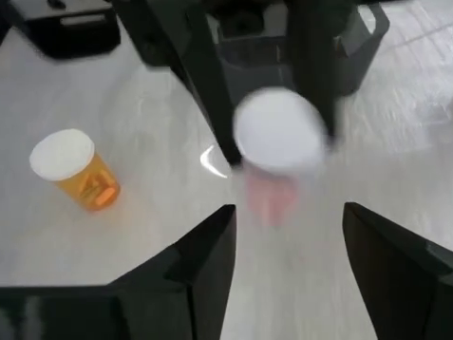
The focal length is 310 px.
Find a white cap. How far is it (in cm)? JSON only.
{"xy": [63, 153], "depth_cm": 23.7}
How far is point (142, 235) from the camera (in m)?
0.268
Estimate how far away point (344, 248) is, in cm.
25.6
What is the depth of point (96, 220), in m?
0.276
